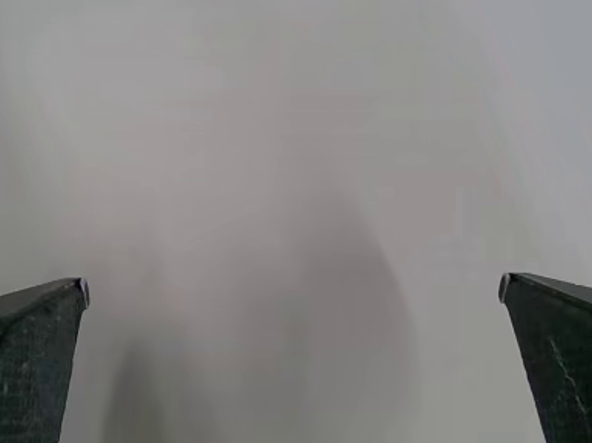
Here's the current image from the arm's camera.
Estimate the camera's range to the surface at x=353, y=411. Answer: 12.0 cm
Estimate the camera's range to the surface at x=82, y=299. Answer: 9.7 cm
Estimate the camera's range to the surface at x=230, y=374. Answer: 11.9 cm
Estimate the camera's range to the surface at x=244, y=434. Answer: 11.4 cm
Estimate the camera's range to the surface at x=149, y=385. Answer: 11.4 cm
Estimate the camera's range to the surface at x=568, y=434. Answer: 8.0 cm
